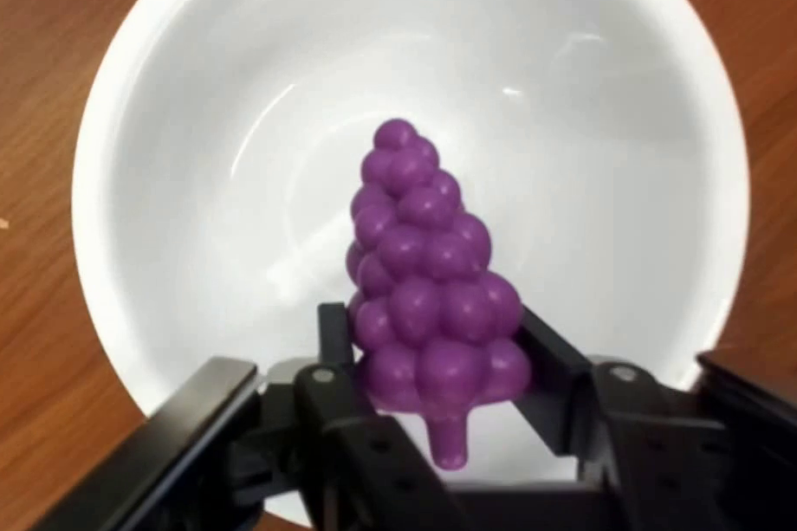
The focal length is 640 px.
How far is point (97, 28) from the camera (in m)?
0.253
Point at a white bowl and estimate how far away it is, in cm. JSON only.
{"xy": [184, 184], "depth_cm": 24.3}
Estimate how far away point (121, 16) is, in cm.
25.2
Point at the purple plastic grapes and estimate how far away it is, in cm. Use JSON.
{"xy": [430, 262], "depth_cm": 13.8}
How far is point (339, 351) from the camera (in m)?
0.139
